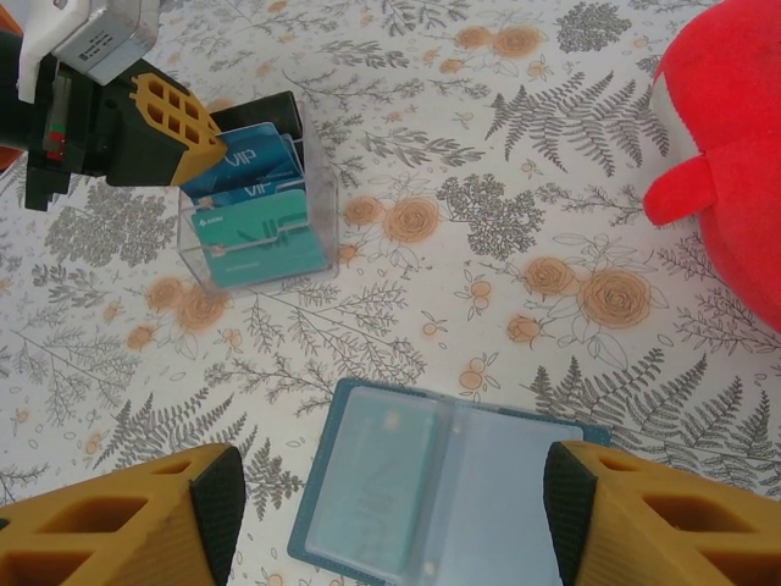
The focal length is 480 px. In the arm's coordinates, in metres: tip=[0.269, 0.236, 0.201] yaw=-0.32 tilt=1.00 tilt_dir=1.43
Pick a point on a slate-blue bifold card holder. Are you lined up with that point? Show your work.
Slate-blue bifold card holder: pixel (500, 488)
Going straight down, the gripper lands at: (493, 525)
Error right in the image: about 0.006 m
Error up in the image: about 0.017 m
Image right, in the arm's axes = (cos(yaw), sin(yaw)) = (cos(-0.32), sin(-0.32)) = (0.949, -0.315)
Image up, in the arm's axes = (-sin(yaw), cos(yaw)) = (0.315, 0.949)
Move = error right * image right + error up * image up = 0.006 * (0.949, -0.315) + 0.017 * (0.315, 0.949) = (0.011, 0.014) m
Goal = tip + move = (0.269, 0.236) + (0.011, 0.014) = (0.280, 0.250) m
Length of the move = sqrt(0.011^2 + 0.014^2) = 0.018 m
Lined up (within 0.02 m)? 0.018 < 0.02, so yes
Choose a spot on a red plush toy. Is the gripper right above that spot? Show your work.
Red plush toy: pixel (720, 134)
Going straight down, the gripper lands at: (493, 525)
Error right in the image: about 0.142 m
Error up in the image: about 0.173 m
Image right, in the arm's axes = (cos(yaw), sin(yaw)) = (cos(-0.32), sin(-0.32)) = (0.949, -0.315)
Image up, in the arm's axes = (-sin(yaw), cos(yaw)) = (0.315, 0.949)
Move = error right * image right + error up * image up = 0.142 * (0.949, -0.315) + 0.173 * (0.315, 0.949) = (0.189, 0.119) m
Goal = tip + move = (0.269, 0.236) + (0.189, 0.119) = (0.458, 0.355) m
Length of the move = sqrt(0.189^2 + 0.119^2) = 0.223 m
Lined up (within 0.02 m)? 0.223 >= 0.02, so no
